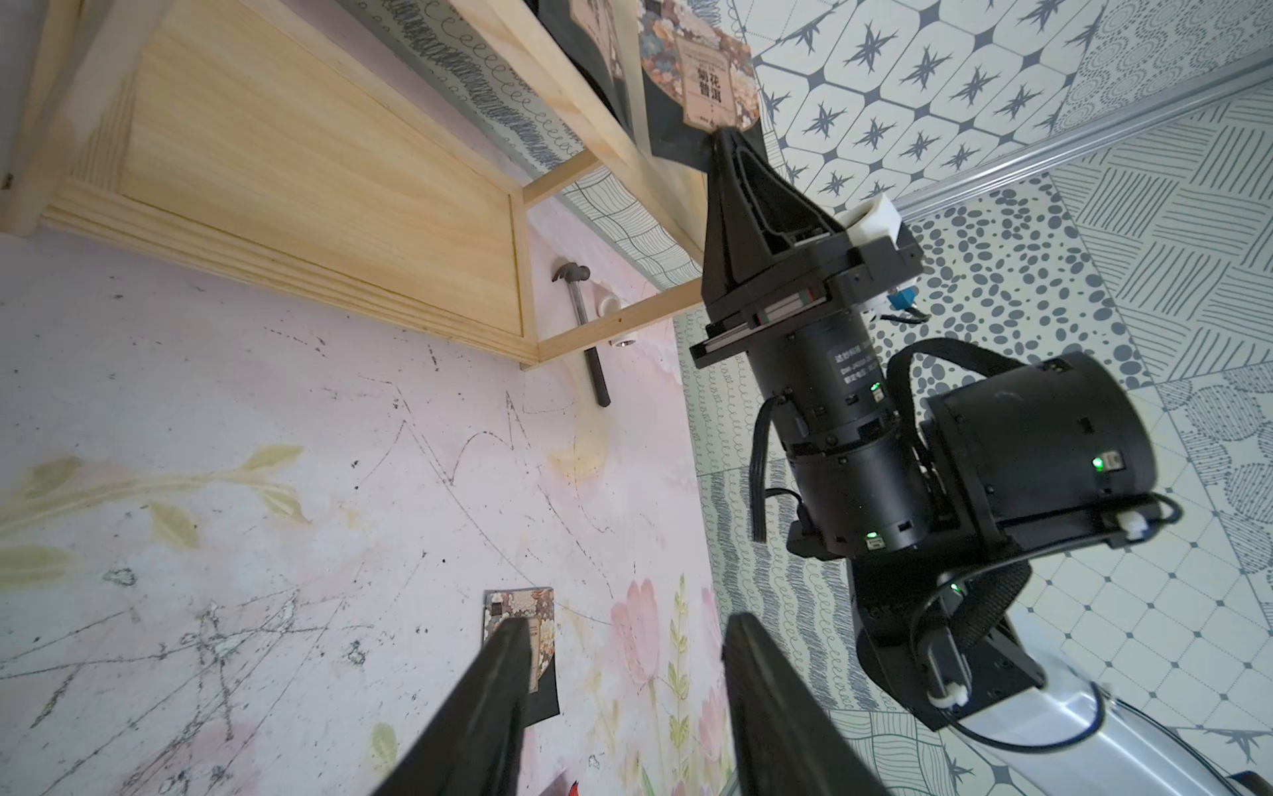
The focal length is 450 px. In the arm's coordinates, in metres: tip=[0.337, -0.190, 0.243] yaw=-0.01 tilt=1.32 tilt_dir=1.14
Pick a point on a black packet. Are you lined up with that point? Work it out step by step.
Black packet: at (696, 64)
Where the gripper would land if lowered straight down: (193, 685)
Offset right in the picture ≈ 0.012 m
Offset up in the picture ≈ 0.244 m
Picture right, in the arm's axes = (cos(yaw), sin(yaw)) = (cos(-0.01), sin(-0.01)) = (1.000, -0.010)
Picture up, in the arm's axes = (-sin(yaw), cos(yaw)) = (0.010, 1.000)
Move = offset right × picture right + offset up × picture up = 0.012 × (1.000, -0.010) + 0.244 × (0.010, 1.000) = (0.014, 0.244) m
Goal = tip + move = (0.337, -0.190) + (0.014, 0.244) = (0.351, 0.054) m
Length of the move = √(0.014² + 0.244²) = 0.244 m
Lined up (within 0.02 m)? 0.244 ≥ 0.02, so no
